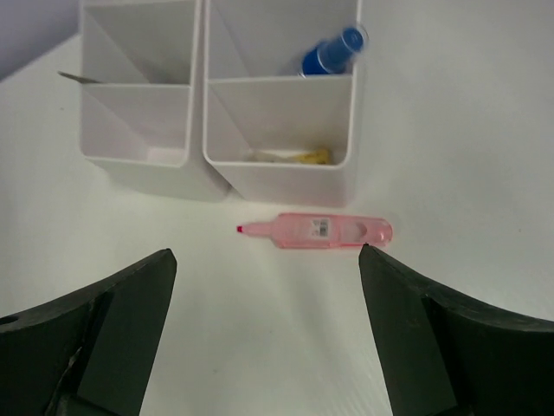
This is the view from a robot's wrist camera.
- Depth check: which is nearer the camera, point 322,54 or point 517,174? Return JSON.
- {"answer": "point 322,54"}
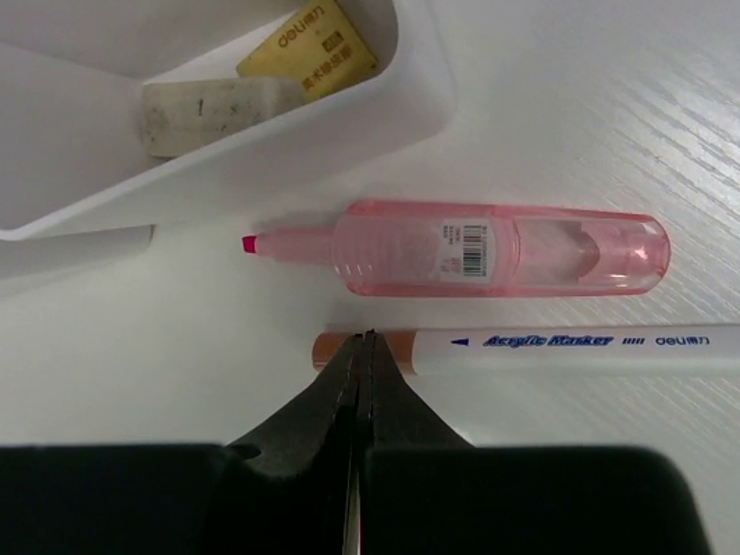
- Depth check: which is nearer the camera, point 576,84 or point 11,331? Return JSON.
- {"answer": "point 576,84"}
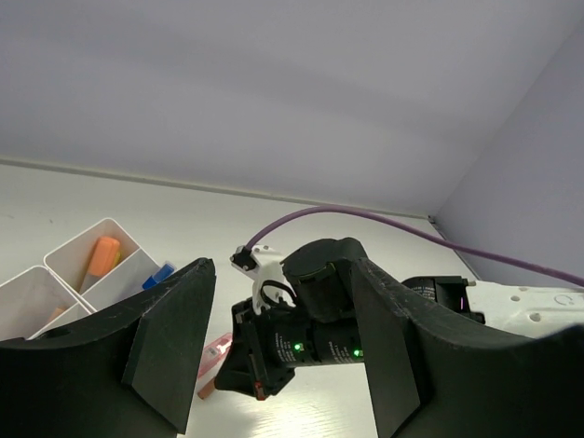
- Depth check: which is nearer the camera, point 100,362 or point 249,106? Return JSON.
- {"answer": "point 100,362"}
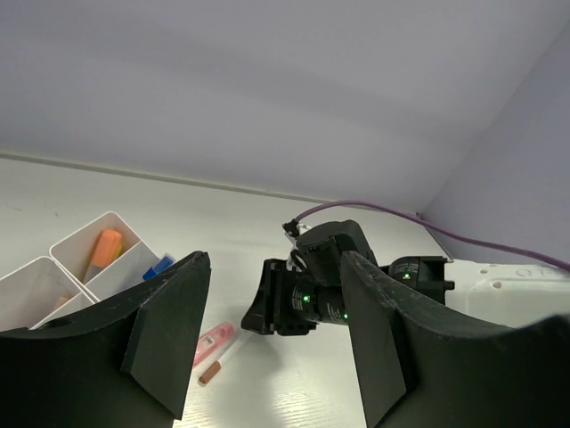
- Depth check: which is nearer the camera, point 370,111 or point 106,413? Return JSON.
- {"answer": "point 106,413"}
